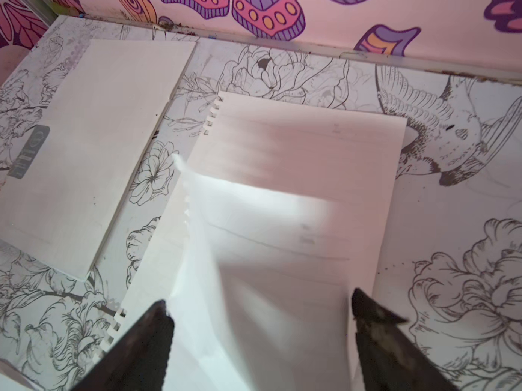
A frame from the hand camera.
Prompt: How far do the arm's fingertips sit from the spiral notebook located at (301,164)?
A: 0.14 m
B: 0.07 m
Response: A: 0.14 m

